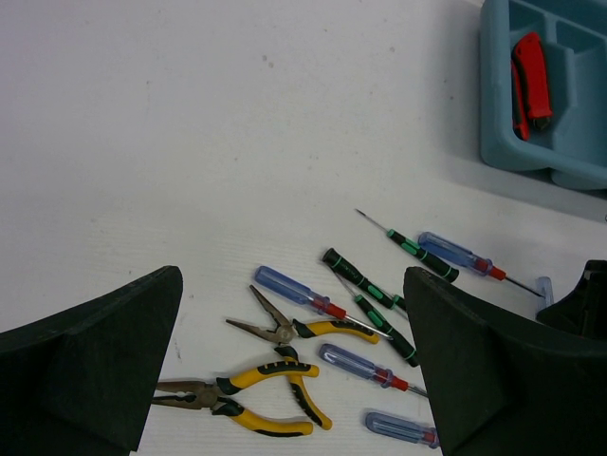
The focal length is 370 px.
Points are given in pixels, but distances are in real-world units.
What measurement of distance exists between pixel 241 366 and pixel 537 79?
20.84 inches

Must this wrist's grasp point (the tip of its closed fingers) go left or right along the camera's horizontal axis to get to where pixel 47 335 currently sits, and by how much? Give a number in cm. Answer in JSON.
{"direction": "left", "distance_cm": 4.9}

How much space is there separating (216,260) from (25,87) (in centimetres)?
24.7

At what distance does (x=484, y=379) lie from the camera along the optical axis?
8.4cm

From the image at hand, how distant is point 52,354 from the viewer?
0.075 m

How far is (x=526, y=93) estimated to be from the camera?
19.73 inches

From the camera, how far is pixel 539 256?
500 millimetres

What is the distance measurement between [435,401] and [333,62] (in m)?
0.445

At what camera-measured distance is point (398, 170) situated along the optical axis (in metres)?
0.461

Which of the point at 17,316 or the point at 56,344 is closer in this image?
the point at 56,344

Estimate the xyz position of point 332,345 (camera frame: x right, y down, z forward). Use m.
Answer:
(0.027, 0.114, 0.378)

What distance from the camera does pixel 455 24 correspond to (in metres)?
0.553

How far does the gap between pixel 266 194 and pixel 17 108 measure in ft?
0.814

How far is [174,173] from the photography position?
37.7 cm

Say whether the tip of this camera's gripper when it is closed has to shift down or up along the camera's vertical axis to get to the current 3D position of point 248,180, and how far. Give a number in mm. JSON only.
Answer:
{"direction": "up", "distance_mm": 72}

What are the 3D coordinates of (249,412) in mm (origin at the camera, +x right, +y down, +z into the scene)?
(-52, 167, 342)

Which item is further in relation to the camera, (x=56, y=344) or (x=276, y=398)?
(x=276, y=398)

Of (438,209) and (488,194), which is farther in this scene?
(488,194)

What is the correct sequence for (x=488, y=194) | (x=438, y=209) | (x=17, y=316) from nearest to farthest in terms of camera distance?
(x=17, y=316) → (x=438, y=209) → (x=488, y=194)

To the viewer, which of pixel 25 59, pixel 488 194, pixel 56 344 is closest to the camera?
pixel 56 344

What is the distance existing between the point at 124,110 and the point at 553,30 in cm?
59.9

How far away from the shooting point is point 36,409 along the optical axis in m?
0.071

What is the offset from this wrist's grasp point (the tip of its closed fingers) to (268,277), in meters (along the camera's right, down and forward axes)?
(-0.031, 0.028, 0.221)

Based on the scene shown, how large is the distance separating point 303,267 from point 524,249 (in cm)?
31.4

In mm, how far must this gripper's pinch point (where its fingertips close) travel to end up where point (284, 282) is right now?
226

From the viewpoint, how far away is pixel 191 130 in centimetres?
39.2

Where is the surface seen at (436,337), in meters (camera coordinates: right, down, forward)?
(0.040, 0.032, 0.113)
